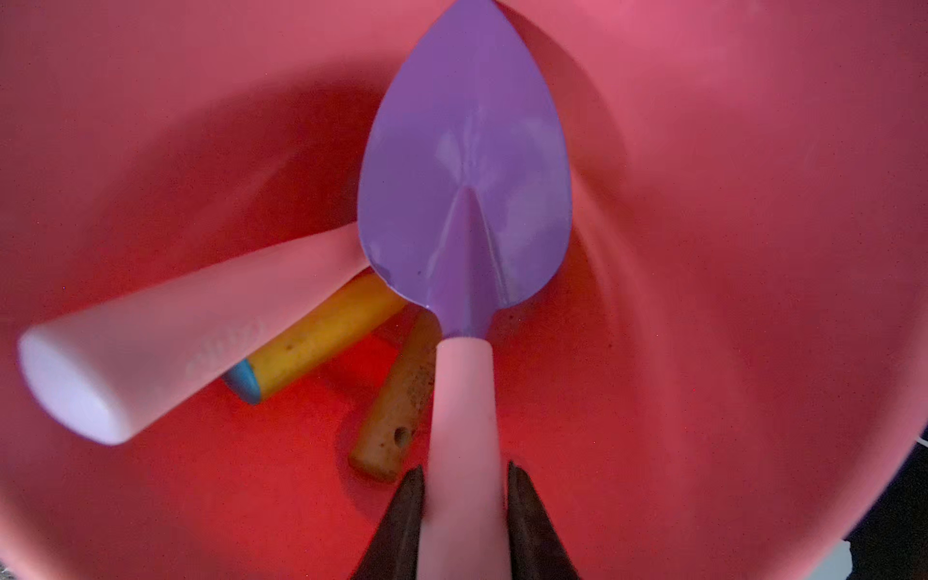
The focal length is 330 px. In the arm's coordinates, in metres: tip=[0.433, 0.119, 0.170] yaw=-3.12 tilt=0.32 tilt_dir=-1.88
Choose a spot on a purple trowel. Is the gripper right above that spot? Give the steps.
Purple trowel: at (465, 172)
Spot straight below the gripper: (461, 484)
Offset right in the picture ~ 0.003 m
Offset up in the picture ~ 0.086 m
Picture right, in the arm's axes = (cos(yaw), sin(yaw)) = (cos(-3.12), sin(-3.12)) = (-1.000, -0.022)
Picture up, in the arm's axes = (-sin(yaw), cos(yaw)) = (0.022, -1.000)
Move = offset right * picture right + offset up * picture up = 0.003 * (-1.000, -0.022) + 0.086 * (0.022, -1.000) = (-0.001, -0.086) m
New position = tip + move = (0.433, 0.119) + (-0.001, -0.086) = (0.432, 0.033) m
Length of the move = sqrt((-0.001)**2 + (-0.086)**2) = 0.086 m
Lined up (within 0.02 m)? 0.086 >= 0.02, so no
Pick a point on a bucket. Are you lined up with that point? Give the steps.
Bucket: at (778, 206)
Spot straight below the gripper: (461, 484)
Offset right in the picture ~ 0.073 m
Offset up in the picture ~ 0.073 m
Picture right, in the arm's axes = (cos(yaw), sin(yaw)) = (cos(-3.12), sin(-3.12)) = (-1.000, -0.022)
Picture up, in the arm's axes = (-sin(yaw), cos(yaw)) = (0.022, -1.000)
Move = offset right * picture right + offset up * picture up = 0.073 * (-1.000, -0.022) + 0.073 * (0.022, -1.000) = (-0.071, -0.075) m
New position = tip + move = (0.433, 0.119) + (-0.071, -0.075) = (0.362, 0.044) m
Length of the move = sqrt((-0.071)**2 + (-0.075)**2) = 0.103 m
Lined up (within 0.02 m)? 0.103 >= 0.02, so no
